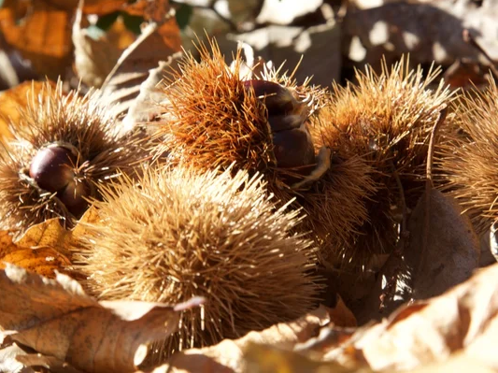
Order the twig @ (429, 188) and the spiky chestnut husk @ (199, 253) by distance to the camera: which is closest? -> spiky chestnut husk
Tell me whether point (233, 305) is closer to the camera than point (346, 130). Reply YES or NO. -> YES
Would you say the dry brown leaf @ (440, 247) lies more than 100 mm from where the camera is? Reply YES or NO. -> YES
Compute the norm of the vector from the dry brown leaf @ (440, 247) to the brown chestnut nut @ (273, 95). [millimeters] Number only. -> 69
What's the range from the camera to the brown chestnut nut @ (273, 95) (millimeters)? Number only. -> 300
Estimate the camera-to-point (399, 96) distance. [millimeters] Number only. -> 319
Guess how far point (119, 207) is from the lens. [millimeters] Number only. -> 281
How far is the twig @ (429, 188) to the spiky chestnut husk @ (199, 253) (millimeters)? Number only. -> 83
